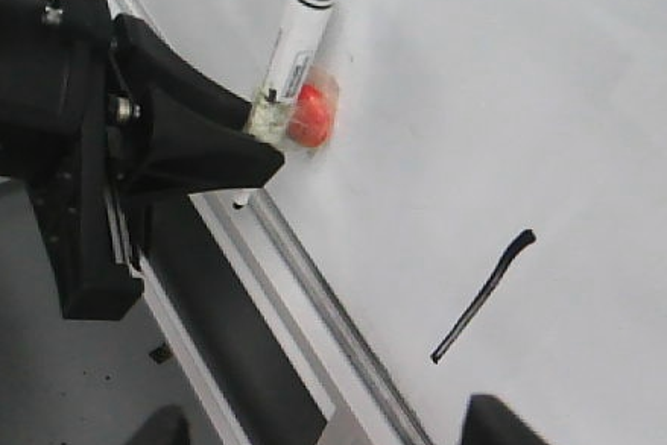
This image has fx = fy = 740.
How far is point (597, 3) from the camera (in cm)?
17.0
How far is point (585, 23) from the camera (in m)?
0.174
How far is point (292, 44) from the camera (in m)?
0.257
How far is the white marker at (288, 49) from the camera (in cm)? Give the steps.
Actual size ≈ 1.4 cm
Edges: (275, 45), (313, 58)
Size in pixels = √((313 - 275)² + (58 - 45)²) = 40 px
Distance = focal length × actual size / size in pixels = 740 × 1.4 / 40 = 25.9 cm
